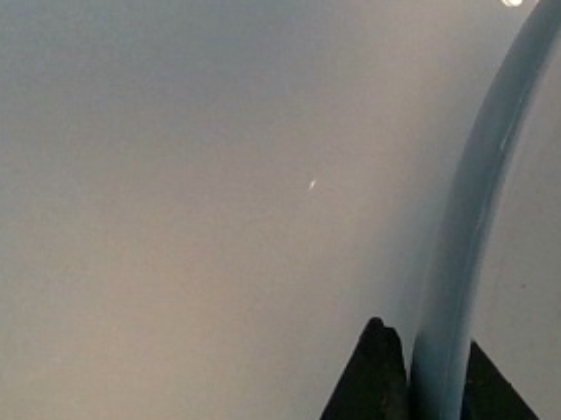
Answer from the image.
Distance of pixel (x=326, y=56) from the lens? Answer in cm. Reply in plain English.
The camera's distance to pixel (x=326, y=56) comes out to 44 centimeters.
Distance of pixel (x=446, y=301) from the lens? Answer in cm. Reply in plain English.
The camera's distance to pixel (x=446, y=301) comes out to 9 centimeters.
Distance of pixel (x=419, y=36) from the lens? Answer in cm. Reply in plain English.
The camera's distance to pixel (x=419, y=36) comes out to 47 centimeters.
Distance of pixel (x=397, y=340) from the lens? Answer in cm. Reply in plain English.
The camera's distance to pixel (x=397, y=340) comes out to 9 centimeters.
